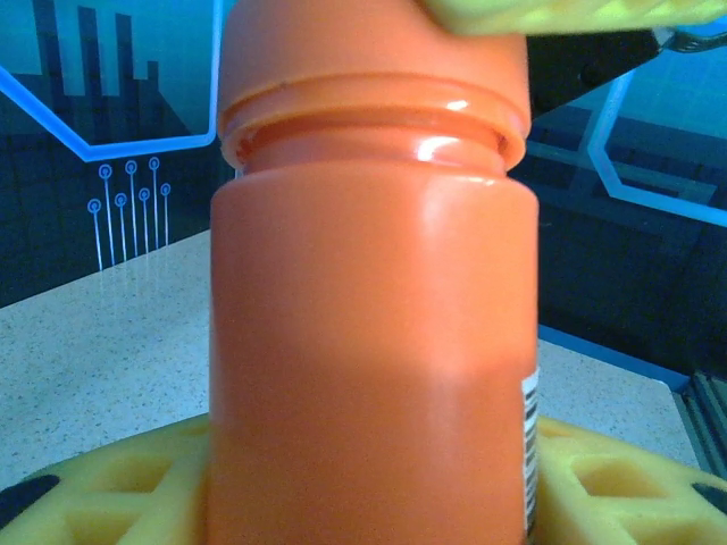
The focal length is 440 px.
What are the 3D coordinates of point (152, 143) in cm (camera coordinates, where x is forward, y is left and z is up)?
(57.3, 27.5, 16.7)

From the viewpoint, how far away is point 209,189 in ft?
2.307

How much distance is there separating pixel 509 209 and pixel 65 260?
1.910ft

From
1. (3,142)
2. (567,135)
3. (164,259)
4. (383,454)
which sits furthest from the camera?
(164,259)

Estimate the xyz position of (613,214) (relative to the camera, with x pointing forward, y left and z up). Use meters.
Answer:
(0.574, -0.328, 0.076)

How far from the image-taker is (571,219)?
1.959 feet

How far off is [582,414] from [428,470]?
49.9cm

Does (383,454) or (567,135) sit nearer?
(383,454)

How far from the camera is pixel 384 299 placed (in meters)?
0.049

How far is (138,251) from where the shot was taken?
1.991 ft

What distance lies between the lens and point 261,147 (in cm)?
5.8

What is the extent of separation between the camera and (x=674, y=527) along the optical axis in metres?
0.052

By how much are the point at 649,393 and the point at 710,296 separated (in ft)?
0.503

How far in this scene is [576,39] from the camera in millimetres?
115

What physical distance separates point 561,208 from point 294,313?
62.0cm

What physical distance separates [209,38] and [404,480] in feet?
2.246

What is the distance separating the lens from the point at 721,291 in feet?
1.817

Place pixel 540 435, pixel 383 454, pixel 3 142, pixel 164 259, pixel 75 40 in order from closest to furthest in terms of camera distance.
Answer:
pixel 383 454 → pixel 540 435 → pixel 3 142 → pixel 75 40 → pixel 164 259

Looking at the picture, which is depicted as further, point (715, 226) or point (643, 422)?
point (715, 226)

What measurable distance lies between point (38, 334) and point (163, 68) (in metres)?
0.344

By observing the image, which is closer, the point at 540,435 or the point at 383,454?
the point at 383,454

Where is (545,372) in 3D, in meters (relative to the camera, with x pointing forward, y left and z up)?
(0.534, -0.221, -0.123)

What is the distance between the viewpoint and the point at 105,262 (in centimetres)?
56.1
